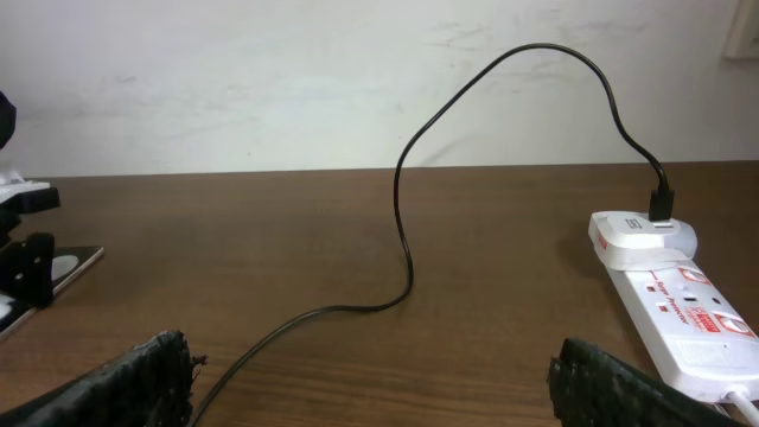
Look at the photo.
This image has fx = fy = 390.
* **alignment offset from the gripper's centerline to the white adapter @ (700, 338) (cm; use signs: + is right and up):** 21.9, -11.4
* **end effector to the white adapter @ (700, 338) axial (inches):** 5.1
